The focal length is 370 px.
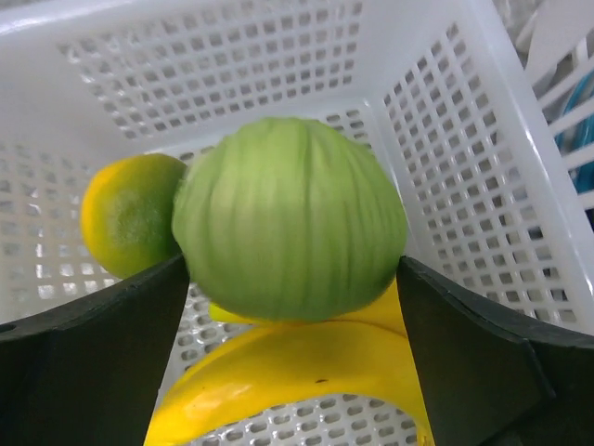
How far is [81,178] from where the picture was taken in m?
0.213

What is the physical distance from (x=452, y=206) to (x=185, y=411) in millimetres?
190

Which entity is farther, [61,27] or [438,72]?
[438,72]

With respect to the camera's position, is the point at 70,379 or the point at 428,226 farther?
the point at 428,226

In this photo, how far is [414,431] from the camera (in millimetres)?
241

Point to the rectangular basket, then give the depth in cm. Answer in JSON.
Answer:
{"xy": [464, 139], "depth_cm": 21.0}

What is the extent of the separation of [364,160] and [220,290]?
0.234ft

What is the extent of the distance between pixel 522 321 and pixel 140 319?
102 millimetres

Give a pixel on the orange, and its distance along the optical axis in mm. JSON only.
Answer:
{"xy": [125, 224], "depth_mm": 164}

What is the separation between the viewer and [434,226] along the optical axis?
0.827 feet

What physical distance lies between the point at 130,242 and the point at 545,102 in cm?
23.3

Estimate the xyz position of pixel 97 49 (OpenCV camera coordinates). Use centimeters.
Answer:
(-10.3, -8.6, 18.0)

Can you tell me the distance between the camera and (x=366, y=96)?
10.91 inches

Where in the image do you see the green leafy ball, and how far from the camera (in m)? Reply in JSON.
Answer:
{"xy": [289, 224], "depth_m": 0.119}

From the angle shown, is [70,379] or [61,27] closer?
[70,379]

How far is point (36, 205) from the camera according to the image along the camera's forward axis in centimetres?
17.8

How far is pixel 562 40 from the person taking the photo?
0.226 meters

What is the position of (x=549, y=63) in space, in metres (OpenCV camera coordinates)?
(0.149, -0.096, 0.219)

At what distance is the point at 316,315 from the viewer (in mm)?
132

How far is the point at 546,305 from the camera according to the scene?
0.186m
